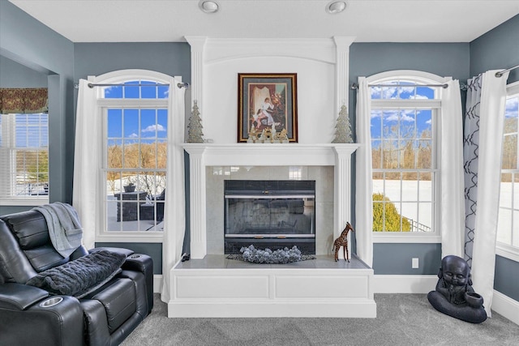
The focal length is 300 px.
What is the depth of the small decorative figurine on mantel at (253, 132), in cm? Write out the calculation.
Endpoints: (253, 125), (247, 143)
True span ≈ 20.2 cm
Apparent span = √((253 - 247)² + (143 - 125)²) = 19 px
Depth = focal length × true span / apparent span = 300 × 20.2 / 19 = 318.9 cm
